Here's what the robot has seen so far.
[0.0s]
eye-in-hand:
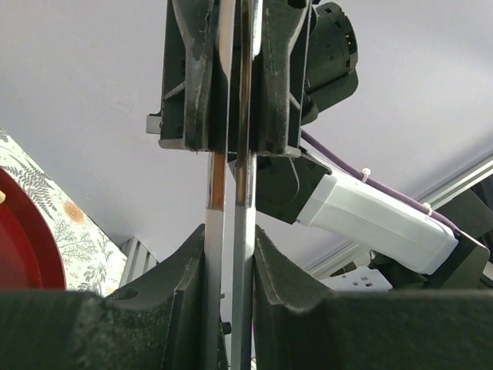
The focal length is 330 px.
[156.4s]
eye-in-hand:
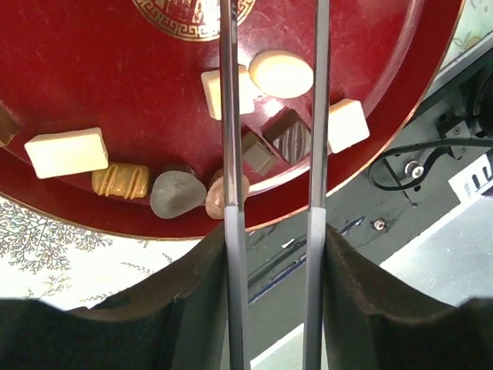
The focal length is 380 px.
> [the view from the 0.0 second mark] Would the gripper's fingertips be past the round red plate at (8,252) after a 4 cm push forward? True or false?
false
